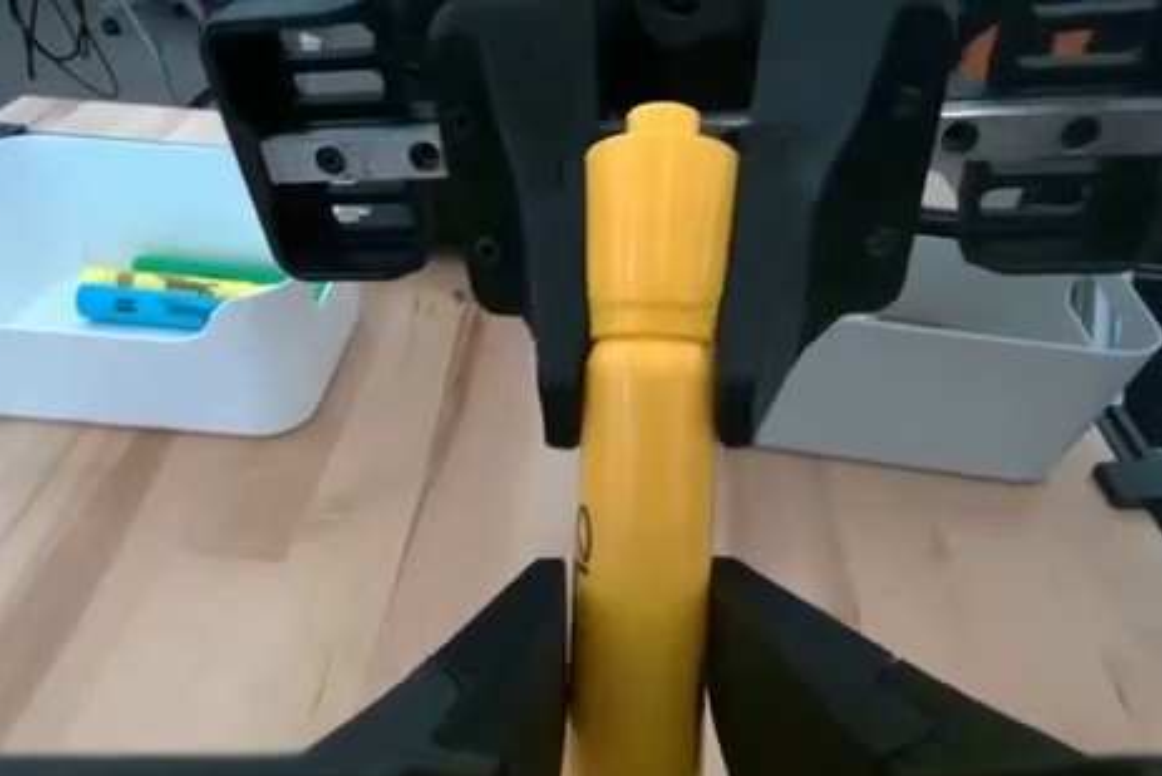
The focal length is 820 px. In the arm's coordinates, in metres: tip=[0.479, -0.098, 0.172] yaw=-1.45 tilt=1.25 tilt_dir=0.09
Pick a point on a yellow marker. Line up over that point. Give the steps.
Yellow marker: pixel (663, 172)
Spot straight below the gripper: (641, 602)
Error right in the picture ≈ -0.002 m
Error up in the picture ≈ 0.025 m
Picture right, in the arm's axes = (cos(yaw), sin(yaw)) = (cos(-1.45), sin(-1.45)) = (0.121, -0.993)
Picture up, in the arm's axes = (-sin(yaw), cos(yaw)) = (0.993, 0.121)
Move = error right × picture right + error up × picture up = -0.002 × (0.121, -0.993) + 0.025 × (0.993, 0.121) = (0.025, 0.005) m
Target = tip + move = (0.479, -0.098) + (0.025, 0.005) = (0.504, -0.093) m
Length of the move = √(0.025² + 0.005²) = 0.025 m
Lined up before moving (within 0.02 m)? 0.025 ≥ 0.02, so no
